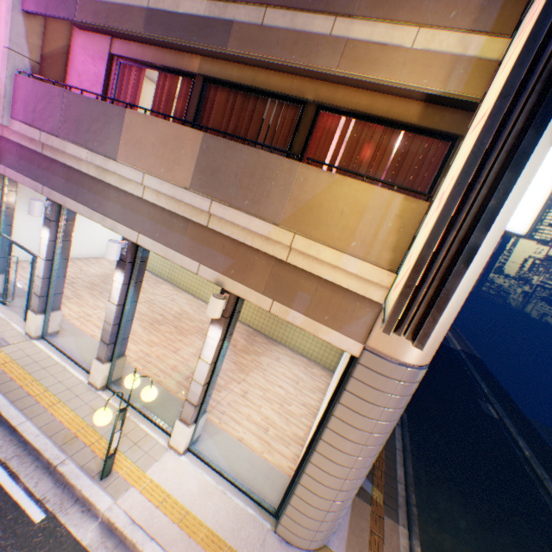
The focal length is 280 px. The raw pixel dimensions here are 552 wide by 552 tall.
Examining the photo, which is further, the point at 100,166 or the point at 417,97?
the point at 100,166

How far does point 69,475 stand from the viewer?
5352mm

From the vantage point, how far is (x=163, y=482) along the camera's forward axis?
5812 mm

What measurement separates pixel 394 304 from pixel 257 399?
25.9 feet

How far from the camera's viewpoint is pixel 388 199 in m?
4.05

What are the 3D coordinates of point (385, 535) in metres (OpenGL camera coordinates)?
(2.53, -6.01, -6.40)

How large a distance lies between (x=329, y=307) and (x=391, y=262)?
1.26 meters

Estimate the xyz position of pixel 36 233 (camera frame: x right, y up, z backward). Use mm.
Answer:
(-10657, 1901, -12289)

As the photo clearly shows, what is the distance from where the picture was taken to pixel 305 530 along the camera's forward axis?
5.42m

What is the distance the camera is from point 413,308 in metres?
2.44

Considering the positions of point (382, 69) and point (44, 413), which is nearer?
point (382, 69)

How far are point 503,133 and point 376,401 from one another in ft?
13.4

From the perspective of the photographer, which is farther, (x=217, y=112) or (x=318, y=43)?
(x=217, y=112)

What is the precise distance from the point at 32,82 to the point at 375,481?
13.6m

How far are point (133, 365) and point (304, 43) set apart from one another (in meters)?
9.20

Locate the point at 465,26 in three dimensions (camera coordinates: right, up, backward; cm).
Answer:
(240, 317, -350)

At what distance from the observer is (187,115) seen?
271 inches

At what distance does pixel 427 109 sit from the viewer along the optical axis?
4891 millimetres

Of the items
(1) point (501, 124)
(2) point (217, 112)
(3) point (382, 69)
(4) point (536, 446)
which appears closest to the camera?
(1) point (501, 124)

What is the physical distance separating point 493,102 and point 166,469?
797 cm

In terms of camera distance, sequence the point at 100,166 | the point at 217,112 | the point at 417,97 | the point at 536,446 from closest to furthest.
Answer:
the point at 417,97 → the point at 100,166 → the point at 217,112 → the point at 536,446

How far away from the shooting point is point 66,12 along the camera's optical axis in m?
6.02

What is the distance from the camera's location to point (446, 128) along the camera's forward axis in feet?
15.8
